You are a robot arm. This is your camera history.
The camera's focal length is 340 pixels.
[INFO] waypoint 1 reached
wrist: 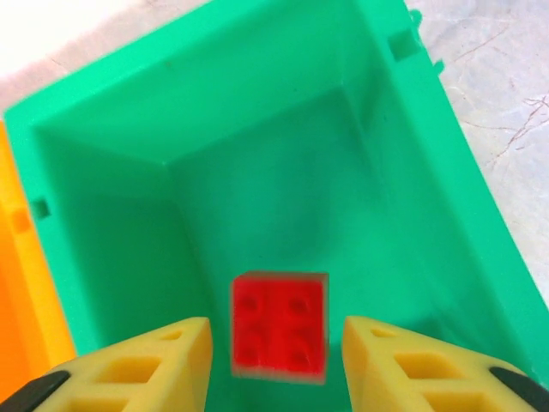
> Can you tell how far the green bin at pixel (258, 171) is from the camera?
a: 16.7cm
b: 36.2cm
a
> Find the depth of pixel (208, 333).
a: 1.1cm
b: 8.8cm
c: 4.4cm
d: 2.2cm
b
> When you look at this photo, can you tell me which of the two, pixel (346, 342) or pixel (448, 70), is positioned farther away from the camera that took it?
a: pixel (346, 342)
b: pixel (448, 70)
b
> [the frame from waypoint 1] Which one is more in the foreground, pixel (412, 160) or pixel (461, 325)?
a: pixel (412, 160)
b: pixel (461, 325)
a
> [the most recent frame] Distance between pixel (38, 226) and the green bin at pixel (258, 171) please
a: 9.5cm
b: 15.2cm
a
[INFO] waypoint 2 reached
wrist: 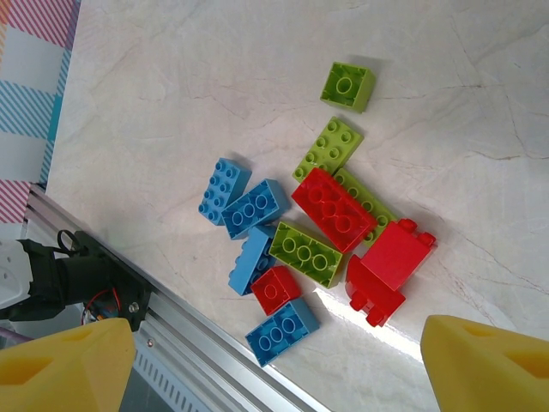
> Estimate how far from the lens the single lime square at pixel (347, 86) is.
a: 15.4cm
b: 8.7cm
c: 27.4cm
c
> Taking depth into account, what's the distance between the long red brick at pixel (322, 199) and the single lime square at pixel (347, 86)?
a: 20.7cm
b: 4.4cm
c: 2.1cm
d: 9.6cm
d
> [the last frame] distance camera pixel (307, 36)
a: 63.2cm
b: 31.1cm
b
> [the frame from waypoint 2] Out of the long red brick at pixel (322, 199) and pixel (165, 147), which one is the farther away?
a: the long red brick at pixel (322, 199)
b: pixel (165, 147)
b
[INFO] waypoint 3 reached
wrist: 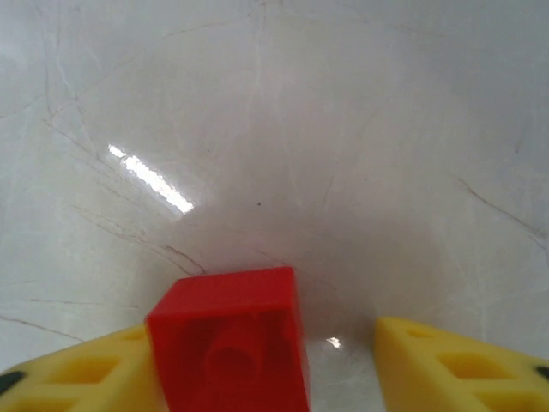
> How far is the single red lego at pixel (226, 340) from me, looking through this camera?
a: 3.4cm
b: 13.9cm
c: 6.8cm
c
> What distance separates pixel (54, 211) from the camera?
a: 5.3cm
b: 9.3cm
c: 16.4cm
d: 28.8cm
b
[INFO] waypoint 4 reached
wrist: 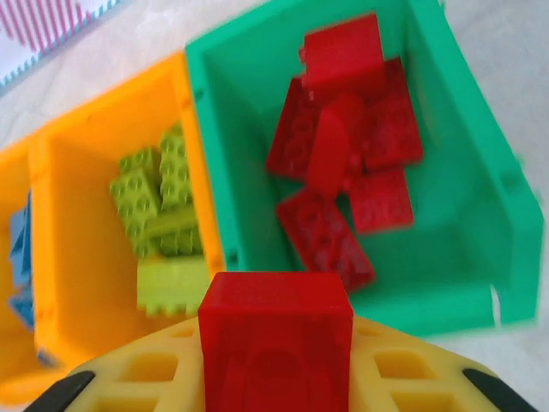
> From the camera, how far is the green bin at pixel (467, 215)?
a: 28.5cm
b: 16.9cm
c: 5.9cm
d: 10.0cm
b
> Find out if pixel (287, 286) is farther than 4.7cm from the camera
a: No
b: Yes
b
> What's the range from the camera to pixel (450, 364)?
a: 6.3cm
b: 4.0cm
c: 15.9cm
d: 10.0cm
a
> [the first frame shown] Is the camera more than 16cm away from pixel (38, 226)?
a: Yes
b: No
b
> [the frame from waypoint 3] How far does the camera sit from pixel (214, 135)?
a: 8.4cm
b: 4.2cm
a
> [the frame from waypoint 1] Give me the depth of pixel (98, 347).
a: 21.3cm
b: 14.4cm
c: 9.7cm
c
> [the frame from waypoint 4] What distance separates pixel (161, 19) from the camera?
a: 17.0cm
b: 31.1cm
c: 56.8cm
b
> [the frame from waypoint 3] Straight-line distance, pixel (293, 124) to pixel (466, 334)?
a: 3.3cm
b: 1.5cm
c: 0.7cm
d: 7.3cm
d
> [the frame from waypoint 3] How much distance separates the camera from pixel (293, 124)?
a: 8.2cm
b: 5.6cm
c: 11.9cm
a
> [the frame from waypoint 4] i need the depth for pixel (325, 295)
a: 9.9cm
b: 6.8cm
b
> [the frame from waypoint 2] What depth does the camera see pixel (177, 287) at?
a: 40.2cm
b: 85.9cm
a
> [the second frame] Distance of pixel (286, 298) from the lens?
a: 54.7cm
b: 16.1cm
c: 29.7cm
c
